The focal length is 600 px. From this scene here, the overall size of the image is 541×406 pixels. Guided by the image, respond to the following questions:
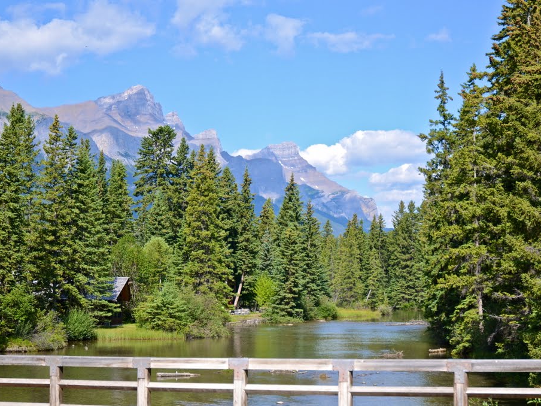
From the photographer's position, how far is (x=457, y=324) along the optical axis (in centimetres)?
3900

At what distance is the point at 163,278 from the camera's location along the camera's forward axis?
71005 millimetres

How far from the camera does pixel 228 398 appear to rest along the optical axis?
2518 cm

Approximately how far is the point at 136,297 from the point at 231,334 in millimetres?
11685

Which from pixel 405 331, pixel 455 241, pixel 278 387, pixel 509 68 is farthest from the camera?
pixel 405 331

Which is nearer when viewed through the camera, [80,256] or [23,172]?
[80,256]

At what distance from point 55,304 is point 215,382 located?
86.2 feet

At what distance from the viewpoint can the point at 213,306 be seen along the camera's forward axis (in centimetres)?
5655

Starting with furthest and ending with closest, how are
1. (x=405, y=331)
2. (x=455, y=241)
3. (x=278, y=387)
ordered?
(x=405, y=331), (x=455, y=241), (x=278, y=387)

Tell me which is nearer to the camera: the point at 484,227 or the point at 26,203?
the point at 484,227

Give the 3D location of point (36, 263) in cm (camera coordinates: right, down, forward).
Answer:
(-1904, 495, 4869)

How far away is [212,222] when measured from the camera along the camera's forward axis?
6454 cm

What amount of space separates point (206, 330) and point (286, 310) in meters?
26.0

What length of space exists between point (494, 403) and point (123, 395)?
50.2 feet

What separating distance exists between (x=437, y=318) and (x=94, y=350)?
26.1 metres

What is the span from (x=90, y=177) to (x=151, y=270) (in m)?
12.2

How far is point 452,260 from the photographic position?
34.9 metres

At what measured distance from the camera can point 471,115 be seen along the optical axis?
36.9 metres

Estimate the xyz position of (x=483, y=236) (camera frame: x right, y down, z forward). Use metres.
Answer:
(11.08, 1.73, 31.48)

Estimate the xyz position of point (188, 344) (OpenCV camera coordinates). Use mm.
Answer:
(-6575, 11303, 47906)

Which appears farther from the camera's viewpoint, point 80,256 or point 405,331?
point 405,331

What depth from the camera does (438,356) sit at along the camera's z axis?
3772 centimetres

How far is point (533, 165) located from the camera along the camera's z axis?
22257mm
